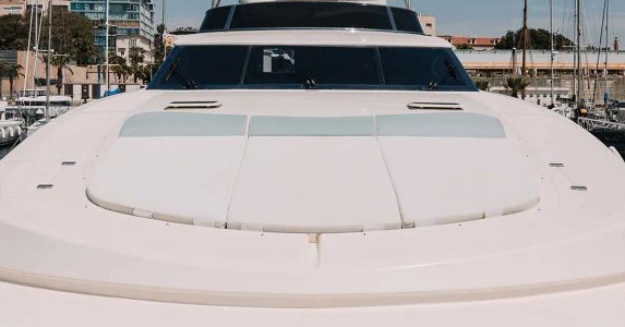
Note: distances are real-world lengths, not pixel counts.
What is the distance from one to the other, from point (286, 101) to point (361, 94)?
56cm

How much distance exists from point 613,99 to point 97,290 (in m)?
57.6

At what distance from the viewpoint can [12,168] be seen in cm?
293

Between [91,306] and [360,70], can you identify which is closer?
[91,306]

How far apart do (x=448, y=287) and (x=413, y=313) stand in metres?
0.14

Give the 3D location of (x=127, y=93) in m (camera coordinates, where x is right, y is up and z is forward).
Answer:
(-1.09, 0.42, 4.09)

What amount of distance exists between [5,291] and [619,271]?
2.08 metres

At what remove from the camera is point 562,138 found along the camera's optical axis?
3268mm

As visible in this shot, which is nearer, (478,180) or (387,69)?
(478,180)

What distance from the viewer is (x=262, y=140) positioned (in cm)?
285

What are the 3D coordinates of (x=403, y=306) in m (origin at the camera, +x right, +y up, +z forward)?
(0.28, -0.45, 2.24)

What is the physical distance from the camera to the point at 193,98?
12.3ft

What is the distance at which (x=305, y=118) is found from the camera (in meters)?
3.06

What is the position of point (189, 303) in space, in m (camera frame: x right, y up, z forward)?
(-0.39, -0.44, 2.25)

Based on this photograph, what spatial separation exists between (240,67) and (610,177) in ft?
7.68

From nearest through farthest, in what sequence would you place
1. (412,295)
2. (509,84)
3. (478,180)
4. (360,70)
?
(412,295) → (478,180) → (360,70) → (509,84)

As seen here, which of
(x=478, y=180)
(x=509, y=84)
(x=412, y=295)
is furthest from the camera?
(x=509, y=84)

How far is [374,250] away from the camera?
2.30 meters

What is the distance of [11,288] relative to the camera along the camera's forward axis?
2.39 m

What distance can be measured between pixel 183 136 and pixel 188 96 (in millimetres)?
1007

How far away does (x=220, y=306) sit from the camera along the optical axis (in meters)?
2.24

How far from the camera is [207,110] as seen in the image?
333 centimetres
